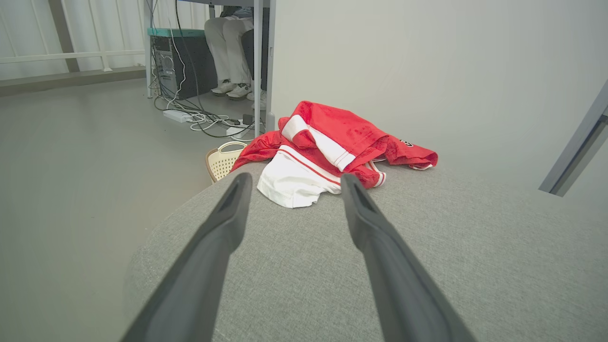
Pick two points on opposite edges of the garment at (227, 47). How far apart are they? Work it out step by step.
Actual span ≈ 45.4 cm
Edge pixels: (226, 79), (229, 16)
Span in pixels = sqrt((229 - 226)^2 + (79 - 16)^2) = 63 px
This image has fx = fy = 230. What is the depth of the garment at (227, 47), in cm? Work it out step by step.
Distance = focal length * actual span / span in pixels = 230 * 45.4 / 63 = 165.7 cm
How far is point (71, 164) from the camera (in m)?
1.02
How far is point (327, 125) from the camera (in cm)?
40.0
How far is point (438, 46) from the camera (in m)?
0.65
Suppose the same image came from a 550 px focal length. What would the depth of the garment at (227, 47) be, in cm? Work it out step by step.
Distance = focal length * actual span / span in pixels = 550 * 45.4 / 63 = 396.3 cm
